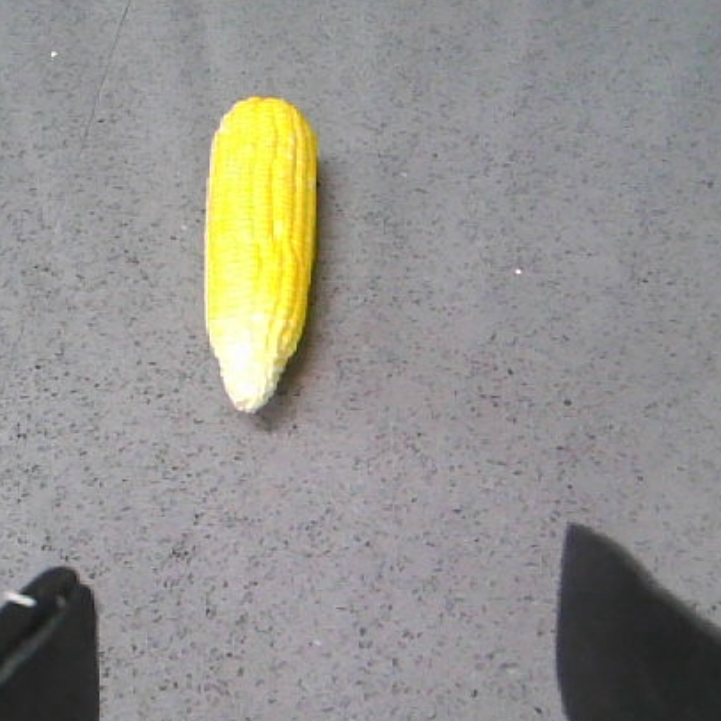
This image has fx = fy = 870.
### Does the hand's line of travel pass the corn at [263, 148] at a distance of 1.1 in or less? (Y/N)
N.

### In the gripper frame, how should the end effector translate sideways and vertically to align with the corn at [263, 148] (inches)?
Left: 1.2 in and up: 1.2 in.

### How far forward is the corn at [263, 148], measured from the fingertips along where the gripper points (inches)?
12.4 in.

